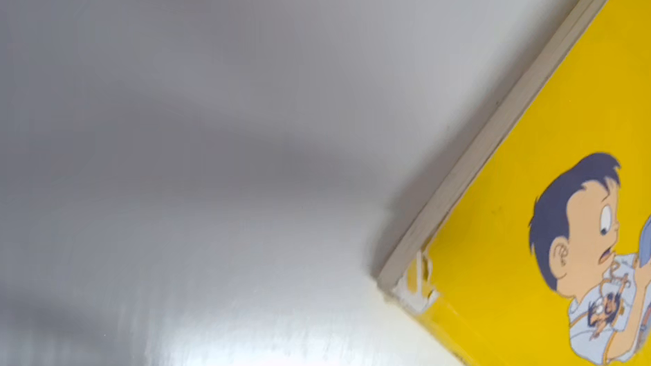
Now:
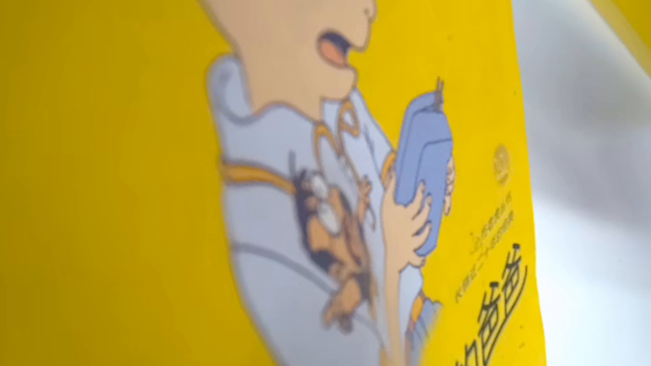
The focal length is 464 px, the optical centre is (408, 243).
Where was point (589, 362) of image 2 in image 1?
out of view
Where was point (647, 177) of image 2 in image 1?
out of view
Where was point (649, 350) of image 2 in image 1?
out of view
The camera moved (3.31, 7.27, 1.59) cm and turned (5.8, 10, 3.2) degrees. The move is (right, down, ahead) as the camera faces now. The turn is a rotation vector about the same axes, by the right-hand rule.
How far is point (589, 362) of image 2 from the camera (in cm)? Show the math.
Same point in image 1: out of view, so can't triangulate
Depth by eye: about 31.3 cm
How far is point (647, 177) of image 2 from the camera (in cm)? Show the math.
Same point in image 1: out of view, so can't triangulate
Depth by eye: about 34.7 cm
